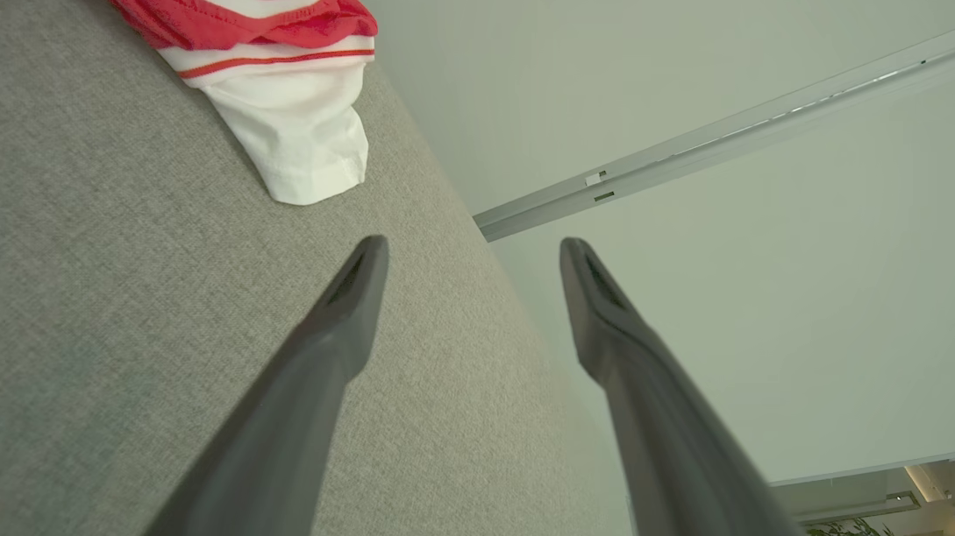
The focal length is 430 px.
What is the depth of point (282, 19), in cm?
20.4
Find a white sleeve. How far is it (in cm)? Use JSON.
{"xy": [297, 137], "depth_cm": 20.8}
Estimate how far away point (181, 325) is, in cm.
15.4
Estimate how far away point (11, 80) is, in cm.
12.8
